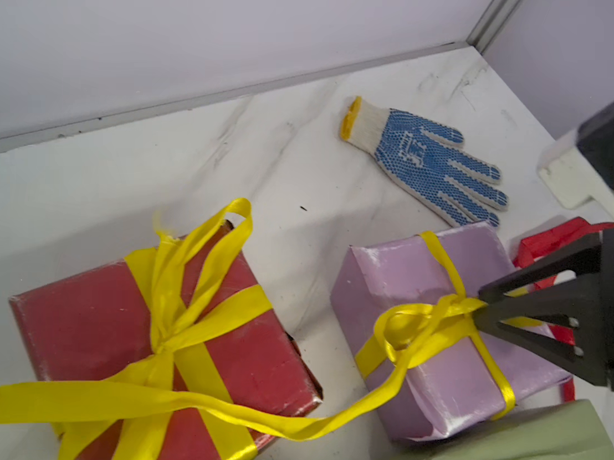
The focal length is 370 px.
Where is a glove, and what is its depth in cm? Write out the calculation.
Pixel: (410, 143)
Opposite edges: (354, 102), (496, 209)
Apparent size = sqrt((496 - 354)^2 + (209 - 102)^2) = 178 px
Actual size ≈ 21.1 cm
Depth = focal length * actual size / apparent size = 370 * 21.1 / 178 = 43.9 cm
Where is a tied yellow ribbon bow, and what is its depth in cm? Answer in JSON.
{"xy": [136, 397], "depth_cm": 18.8}
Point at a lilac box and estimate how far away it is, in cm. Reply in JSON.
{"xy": [450, 392], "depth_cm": 25.0}
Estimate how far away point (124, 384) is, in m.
0.191
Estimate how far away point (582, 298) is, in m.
0.209
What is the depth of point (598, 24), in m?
0.525
